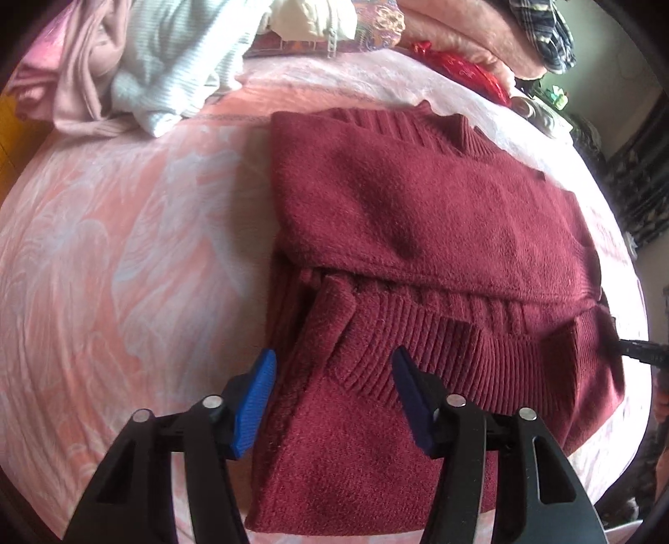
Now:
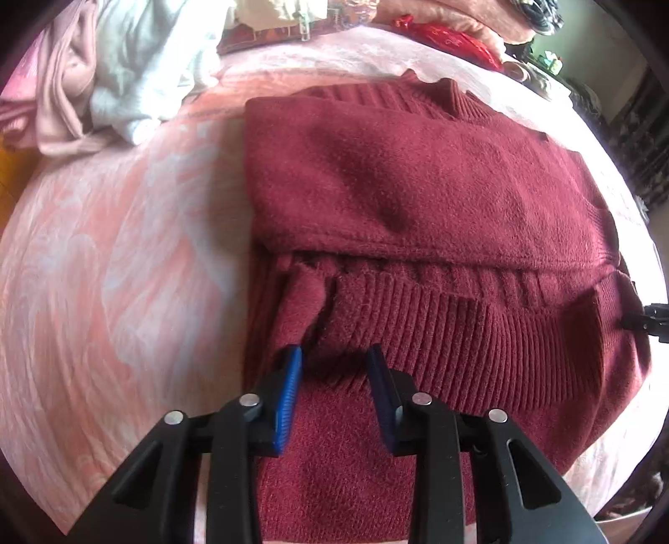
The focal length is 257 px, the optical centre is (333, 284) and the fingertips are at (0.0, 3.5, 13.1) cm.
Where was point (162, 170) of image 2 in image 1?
[183, 168]
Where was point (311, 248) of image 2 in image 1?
[333, 266]
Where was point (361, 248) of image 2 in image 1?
[375, 271]
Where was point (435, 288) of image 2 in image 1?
[435, 311]
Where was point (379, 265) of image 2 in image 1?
[388, 286]
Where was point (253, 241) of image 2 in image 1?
[275, 252]
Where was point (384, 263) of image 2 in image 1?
[392, 285]
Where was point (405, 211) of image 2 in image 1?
[414, 242]
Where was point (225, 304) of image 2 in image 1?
[243, 308]
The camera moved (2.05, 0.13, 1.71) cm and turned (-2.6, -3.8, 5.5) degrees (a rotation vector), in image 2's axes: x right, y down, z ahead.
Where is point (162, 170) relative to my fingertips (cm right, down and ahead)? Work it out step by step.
In image 1: (183, 168)
Lens distortion: too large to triangulate
Depth ~ 19.0 cm
Right of the camera ~ -16.6 cm
Down from the camera ~ -11.1 cm
From the fingertips = (right, down, depth) - fingertips = (-16.6, -11.1, 19.0) - (0.0, 3.5, 13.1) = (-16.6, -14.6, 5.9) cm
Would the fingertips close on that exact spot? no
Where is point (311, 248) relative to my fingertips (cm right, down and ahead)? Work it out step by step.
In image 1: (333, 266)
Lens distortion: small
Corrected for the turn = (333, 266) rotated by (2.6, 3.8, -5.5) degrees = (348, 253)
Shift in x = 348 - 311 = 37 px
Pixels from centre = 348 - 333 = 15 px
Depth = (focal length * move right - pixels from centre * move ahead) / shift = (257 * 2.05 - 15 * 1.71) / 37 = (526.85 - 25.65) / 37 = 501.2 / 37 = 13.5 cm
Right of the camera = (x - centre x) * depth / focal length = (311 - 333) * 13.5 / 257 = -1.2 cm
Down from the camera = (y - centre y) * depth / focal length = (248 - 284) * 13.5 / 257 = -1.9 cm
From the fingertips = (right, down, depth) - fingertips = (-1.2, -1.9, 13.5) - (0.0, 3.5, 13.1) = (-1.2, -5.4, 0.4) cm
Would the fingertips close on that exact spot? no
